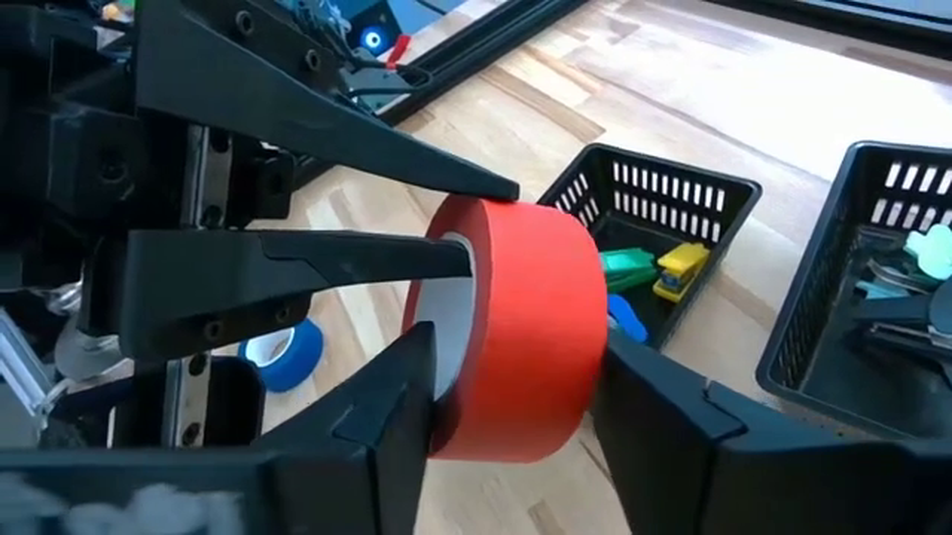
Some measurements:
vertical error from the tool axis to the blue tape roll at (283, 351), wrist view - Down 0.123m.
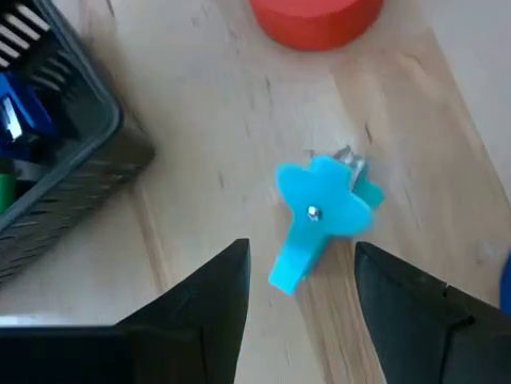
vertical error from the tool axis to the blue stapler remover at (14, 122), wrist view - Up 0.034m.
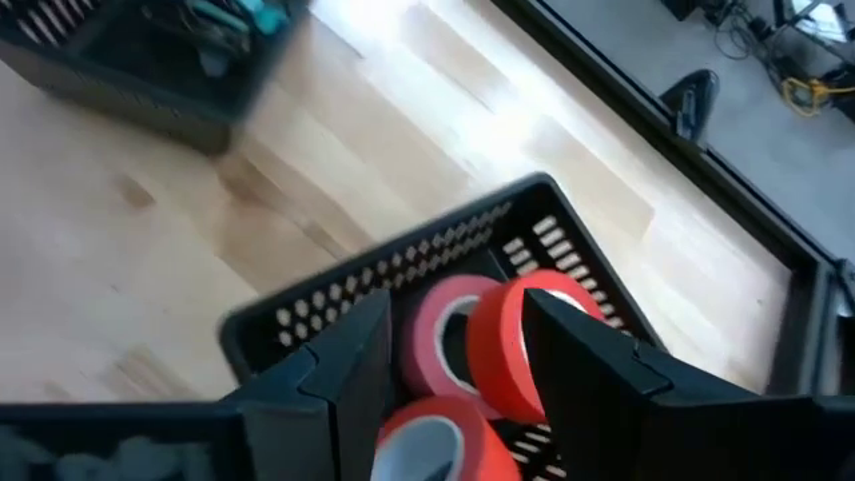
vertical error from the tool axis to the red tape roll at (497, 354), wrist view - Down 0.044m.
